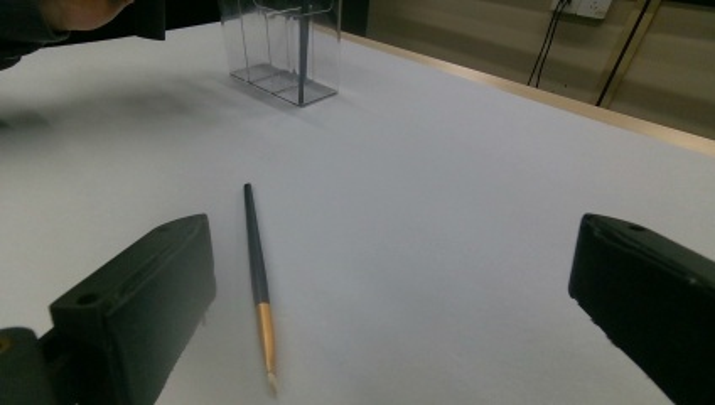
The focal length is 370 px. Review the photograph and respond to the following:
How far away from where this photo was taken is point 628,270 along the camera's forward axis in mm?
73

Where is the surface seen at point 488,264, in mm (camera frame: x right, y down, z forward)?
(76, 36, 213)

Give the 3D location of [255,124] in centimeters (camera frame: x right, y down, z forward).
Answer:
(-9.3, -7.1, 33.5)

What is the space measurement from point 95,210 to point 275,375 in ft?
0.557

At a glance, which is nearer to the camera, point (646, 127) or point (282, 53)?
point (282, 53)

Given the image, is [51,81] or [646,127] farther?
[646,127]

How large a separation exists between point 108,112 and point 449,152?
1.035 ft

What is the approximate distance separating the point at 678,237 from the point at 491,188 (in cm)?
12.0

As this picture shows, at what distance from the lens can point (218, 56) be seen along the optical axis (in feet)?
1.554

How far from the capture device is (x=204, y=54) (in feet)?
1.571

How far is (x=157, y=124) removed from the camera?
328mm

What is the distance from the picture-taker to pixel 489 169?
0.963 ft

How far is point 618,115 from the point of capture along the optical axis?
44.3 cm

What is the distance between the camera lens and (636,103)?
1.283 metres

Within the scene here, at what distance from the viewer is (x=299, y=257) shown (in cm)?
21.1

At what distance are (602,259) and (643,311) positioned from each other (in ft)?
0.042

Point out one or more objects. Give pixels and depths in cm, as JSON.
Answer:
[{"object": "holder", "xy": [282, 51], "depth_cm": 34.4}]

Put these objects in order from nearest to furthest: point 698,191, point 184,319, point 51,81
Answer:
point 184,319 < point 698,191 < point 51,81
